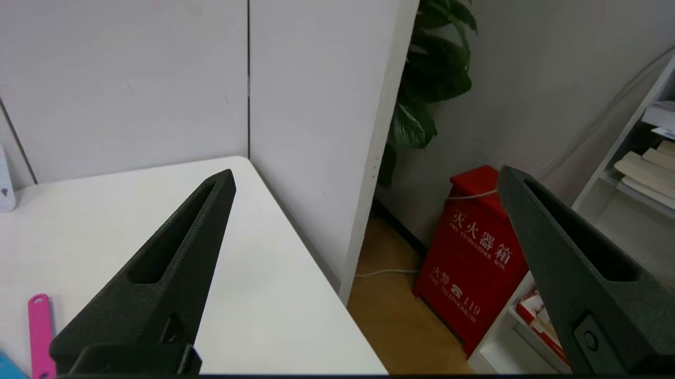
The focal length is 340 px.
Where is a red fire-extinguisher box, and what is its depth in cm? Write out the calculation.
Location: (474, 263)
Edge pixels: (430, 245), (524, 277)
Span in the image = sqrt((524 - 430)^2 + (277 - 245)^2) = 99 px
Actual span: about 35.0 cm
Distance from the camera = focal length * actual span / span in the image = 340 * 35.0 / 99 = 120.2 cm
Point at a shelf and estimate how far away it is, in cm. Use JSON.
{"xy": [645, 199], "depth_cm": 66.5}
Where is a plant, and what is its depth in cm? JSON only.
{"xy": [432, 79], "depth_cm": 83.7}
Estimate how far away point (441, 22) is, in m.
0.84
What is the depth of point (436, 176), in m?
1.44
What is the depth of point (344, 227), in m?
0.55
